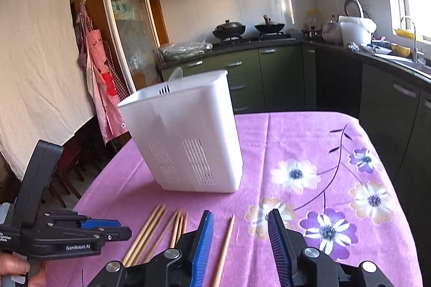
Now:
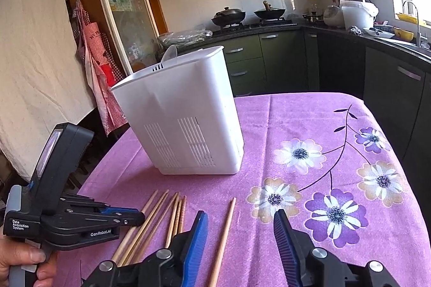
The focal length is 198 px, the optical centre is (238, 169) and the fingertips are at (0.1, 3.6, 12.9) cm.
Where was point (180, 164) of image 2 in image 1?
[181, 182]
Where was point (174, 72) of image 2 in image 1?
[180, 97]
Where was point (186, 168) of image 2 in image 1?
[187, 185]
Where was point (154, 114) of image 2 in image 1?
[159, 134]
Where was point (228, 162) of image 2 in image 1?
[228, 182]
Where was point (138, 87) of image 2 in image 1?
[145, 107]
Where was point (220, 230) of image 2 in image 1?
[220, 245]
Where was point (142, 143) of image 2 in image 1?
[145, 159]
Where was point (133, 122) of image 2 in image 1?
[138, 139]
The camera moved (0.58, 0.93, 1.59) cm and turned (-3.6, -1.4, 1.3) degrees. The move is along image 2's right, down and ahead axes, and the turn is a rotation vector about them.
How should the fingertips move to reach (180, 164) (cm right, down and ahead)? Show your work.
Match in image 1: (181, 182)
Lens distortion: small
Without the rotation = (181, 182) rotated by (3.6, 1.4, -1.3) degrees = (186, 171)
Shift in y = 171 - 164 = 7 px, too small to triangulate
Depth by eye ≈ 27.1 cm
Right of the camera ≈ -8.2 cm
Down from the camera ≈ -0.6 cm
Offset = (right, down, depth) - fingertips = (-8.2, -0.6, 27.1) - (0.1, 3.6, 12.9) = (-8.3, -4.2, 14.2) cm
Between the fingers? no
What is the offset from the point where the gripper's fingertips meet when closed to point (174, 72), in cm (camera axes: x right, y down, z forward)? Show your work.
Match in image 1: (180, 97)
Lens distortion: too large to triangulate
Depth by eye ≈ 16.7 cm
Right of the camera ≈ -6.2 cm
Down from the camera ≈ -9.3 cm
Offset = (right, down, depth) - fingertips = (-6.2, -9.3, 16.7) - (0.1, 3.6, 12.9) = (-6.3, -12.9, 3.8) cm
Between the fingers? no
